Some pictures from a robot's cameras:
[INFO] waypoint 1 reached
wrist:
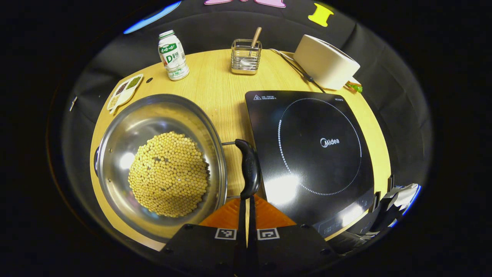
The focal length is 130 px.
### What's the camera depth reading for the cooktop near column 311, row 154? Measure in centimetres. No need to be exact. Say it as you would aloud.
sixteen centimetres

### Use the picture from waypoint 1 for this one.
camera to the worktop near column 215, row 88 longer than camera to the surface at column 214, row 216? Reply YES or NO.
YES

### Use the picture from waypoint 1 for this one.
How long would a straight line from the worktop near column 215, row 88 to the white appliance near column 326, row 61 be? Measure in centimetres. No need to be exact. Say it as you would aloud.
thirty-one centimetres

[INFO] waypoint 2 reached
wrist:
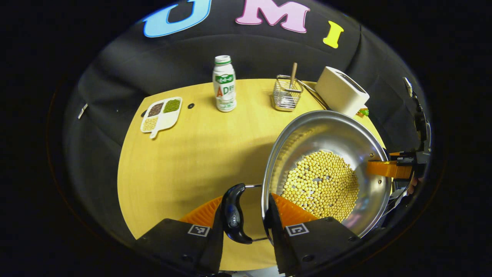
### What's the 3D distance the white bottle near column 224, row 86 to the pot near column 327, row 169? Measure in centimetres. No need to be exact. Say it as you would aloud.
thirty-two centimetres

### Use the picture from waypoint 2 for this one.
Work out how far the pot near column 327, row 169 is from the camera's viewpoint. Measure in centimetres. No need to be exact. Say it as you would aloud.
nineteen centimetres

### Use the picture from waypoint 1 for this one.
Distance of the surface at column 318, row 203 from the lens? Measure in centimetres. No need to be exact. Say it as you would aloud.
fourteen centimetres

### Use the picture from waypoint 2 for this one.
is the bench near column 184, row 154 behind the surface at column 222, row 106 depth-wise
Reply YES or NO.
NO

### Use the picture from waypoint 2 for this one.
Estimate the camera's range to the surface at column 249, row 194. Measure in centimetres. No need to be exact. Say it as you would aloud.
twenty-five centimetres

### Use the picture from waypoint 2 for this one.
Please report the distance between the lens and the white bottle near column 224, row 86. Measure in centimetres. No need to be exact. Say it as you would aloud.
twenty-nine centimetres

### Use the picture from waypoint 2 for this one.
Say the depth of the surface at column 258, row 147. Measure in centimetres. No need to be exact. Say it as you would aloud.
thirty-two centimetres

